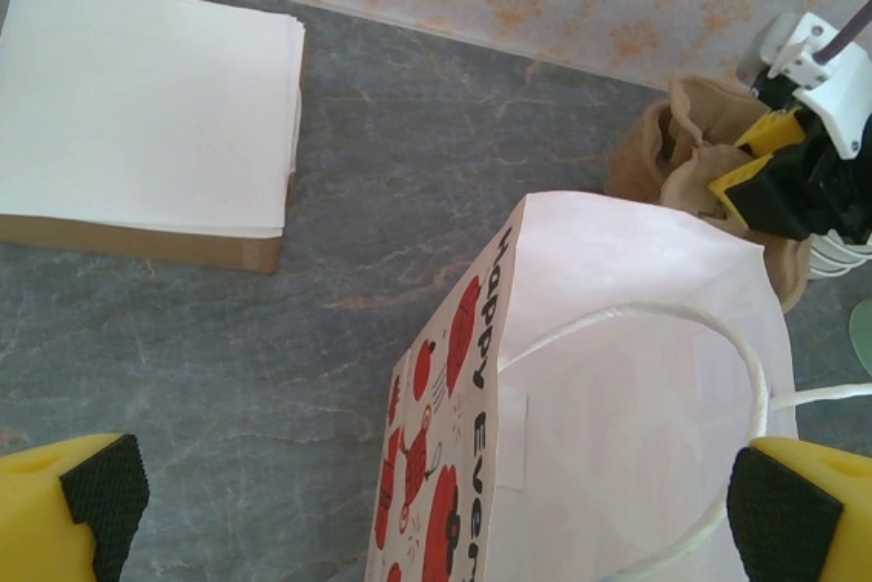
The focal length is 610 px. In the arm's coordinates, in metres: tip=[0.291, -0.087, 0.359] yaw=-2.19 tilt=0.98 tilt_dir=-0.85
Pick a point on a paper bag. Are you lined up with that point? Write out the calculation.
Paper bag: at (541, 470)
Where the gripper would land if lowered straight down: (272, 538)
Offset right in the image ≈ 0.173 m
Offset up in the image ≈ 0.041 m
Image right, in the arm's axes = (cos(yaw), sin(yaw)) = (cos(-2.19), sin(-2.19)) = (-0.580, -0.814)
Image up, in the arm's axes = (-sin(yaw), cos(yaw)) = (0.814, -0.580)
Move = offset right · image right + offset up · image up = 0.173 · (-0.580, -0.814) + 0.041 · (0.814, -0.580) = (-0.067, -0.165) m
New position = tip + move = (0.291, -0.087) + (-0.067, -0.165) = (0.224, -0.252) m
Length of the move = √((-0.067)² + (-0.165)²) = 0.178 m
Lined up (within 0.02 m)? 0.178 ≥ 0.02, so no
